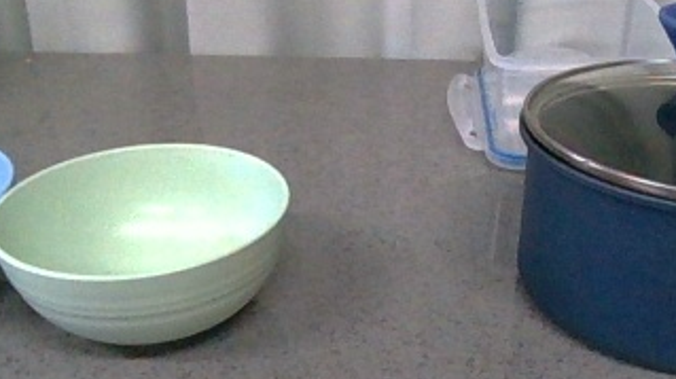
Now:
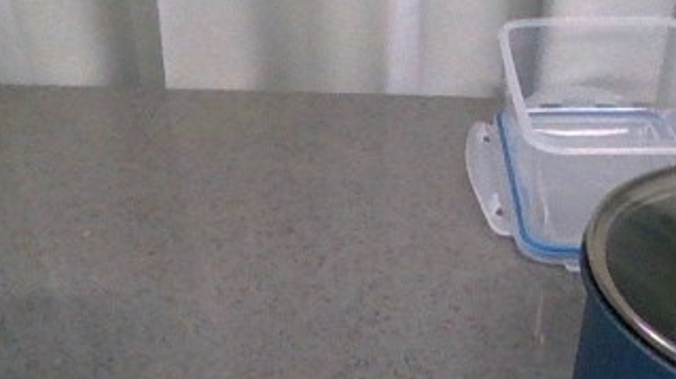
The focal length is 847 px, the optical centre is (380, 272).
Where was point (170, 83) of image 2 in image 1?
[194, 50]
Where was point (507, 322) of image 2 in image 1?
[475, 209]
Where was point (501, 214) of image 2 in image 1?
[474, 135]
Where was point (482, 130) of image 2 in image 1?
[463, 79]
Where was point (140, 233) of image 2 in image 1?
hidden
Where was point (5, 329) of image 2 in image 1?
hidden
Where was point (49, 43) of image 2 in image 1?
[89, 15]
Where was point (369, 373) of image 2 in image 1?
[359, 240]
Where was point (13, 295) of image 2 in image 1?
hidden
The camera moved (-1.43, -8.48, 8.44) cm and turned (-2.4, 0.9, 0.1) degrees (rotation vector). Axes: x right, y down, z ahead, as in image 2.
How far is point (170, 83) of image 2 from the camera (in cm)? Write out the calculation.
Match in image 1: (194, 50)
Lens distortion: small
With the camera's turn undone = (194, 50) rotated by (2.4, -0.9, -0.1) degrees = (177, 11)
Parallax in y = 11 − 83 = -72 px
Pixels from centre = 11 − 272 = -261 px
Depth = (focal length × move down − pixels from centre × move ahead) ÷ parallax = (847 × (-8.48) − (-261) × 8.44) ÷ (-72) = (-7182.56 − (-2202.84)) ÷ (-72) = -4979.72 ÷ (-72) = 69.2 cm
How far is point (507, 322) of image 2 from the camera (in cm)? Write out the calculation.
Match in image 1: (475, 209)
Lens distortion: small
With the camera's turn undone = (475, 209) rotated by (2.4, -0.9, -0.1) degrees = (462, 173)
Parallax in y = 173 − 322 = -149 px
Pixels from centre = 173 − 272 = -99 px
Depth = (focal length × move down − pixels from centre × move ahead) ÷ parallax = (847 × (-8.48) − (-99) × 8.44) ÷ (-149) = (-7182.56 − (-835.56)) ÷ (-149) = -6347 ÷ (-149) = 42.6 cm
